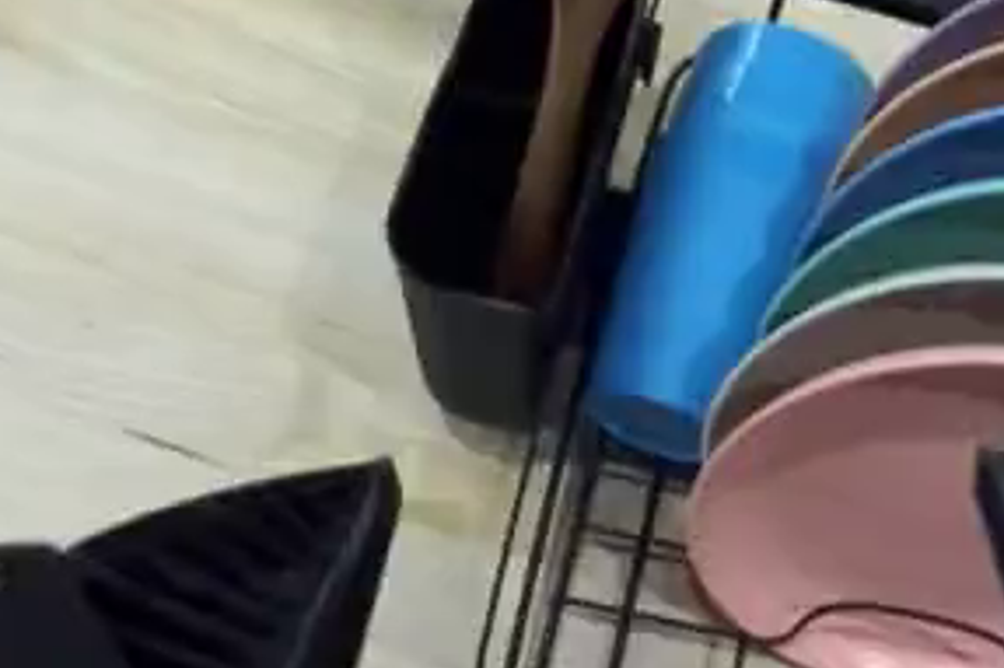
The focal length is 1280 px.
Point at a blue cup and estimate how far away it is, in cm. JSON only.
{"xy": [774, 99], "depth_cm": 45.0}
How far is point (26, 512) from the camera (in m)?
0.437
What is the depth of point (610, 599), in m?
0.459
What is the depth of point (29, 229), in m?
0.483
